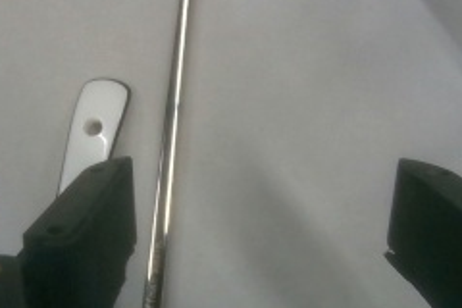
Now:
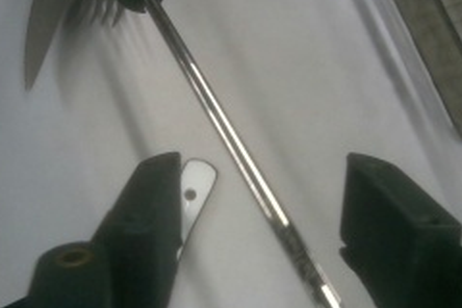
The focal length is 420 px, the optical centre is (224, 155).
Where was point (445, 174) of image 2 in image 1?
[452, 15]
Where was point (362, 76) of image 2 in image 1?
out of view
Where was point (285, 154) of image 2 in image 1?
[222, 43]
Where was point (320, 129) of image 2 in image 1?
out of view
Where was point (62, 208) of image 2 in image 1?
out of view
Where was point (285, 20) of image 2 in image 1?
out of view
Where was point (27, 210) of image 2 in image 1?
out of view
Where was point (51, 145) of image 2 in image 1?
out of view
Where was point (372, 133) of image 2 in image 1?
out of view
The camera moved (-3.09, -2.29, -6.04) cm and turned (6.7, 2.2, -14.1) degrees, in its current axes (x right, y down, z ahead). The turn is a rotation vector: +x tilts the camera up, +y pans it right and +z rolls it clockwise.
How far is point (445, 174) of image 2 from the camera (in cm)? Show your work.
Match in image 1: (452, 15)
Lens distortion: small
Without the rotation = (452, 15) rotated by (-6.7, -2.2, 14.1) degrees = (447, 124)
Parallax in y = 124 - 174 = -50 px
Pixels from centre = 124 - 155 = -31 px
Depth = (focal length * move down - pixels from centre * move ahead) / parallax = (420 * (-2.29) - (-31) * (-6.04)) / (-50) = (-961.8 - 187.24) / (-50) = -1149.04 / (-50) = 23.0 cm
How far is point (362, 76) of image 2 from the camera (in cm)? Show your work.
Match in image 1: out of view, so can't triangulate
Estimated depth ~ 23.5 cm
